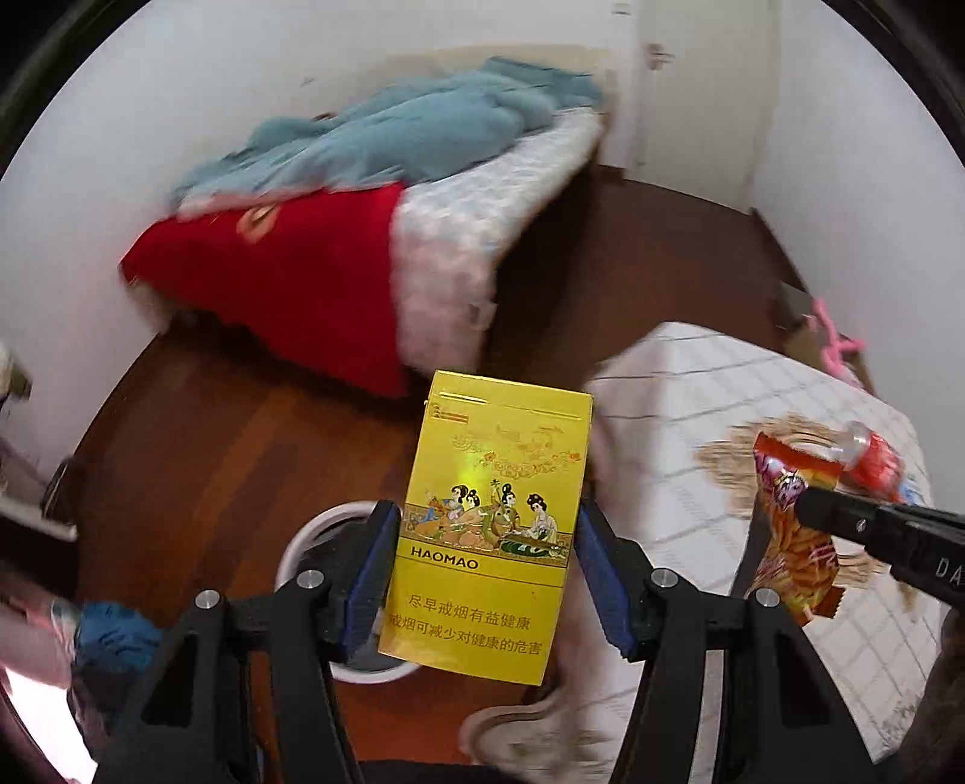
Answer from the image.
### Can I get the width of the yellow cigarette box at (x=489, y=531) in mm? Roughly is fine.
57 mm

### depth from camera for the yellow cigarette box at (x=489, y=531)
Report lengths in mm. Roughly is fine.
116 mm

